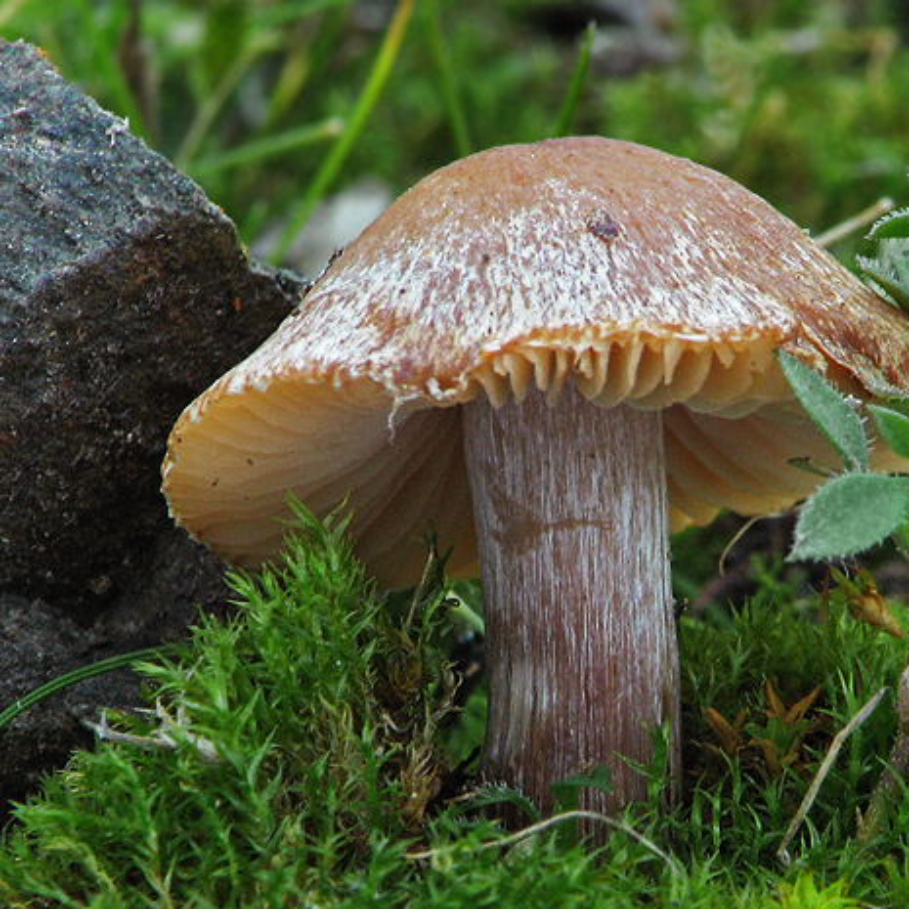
[request] How broad is the mushroom, in centimetres? Digits only.
[reply] 3.9
[request] Give me the range from the camera to the mushroom. Use centimetres. Digits only.
[reply] 10.1
[request] How far off is the small twig at (552, 823) from whoever took this picture, in centimetres? Digits only.
[reply] 9.5
[request] Please estimate the real-world length of the small twig at (552, 823), taking its longest visible dimension. Use centimetres. Digits only.
[reply] 1.3
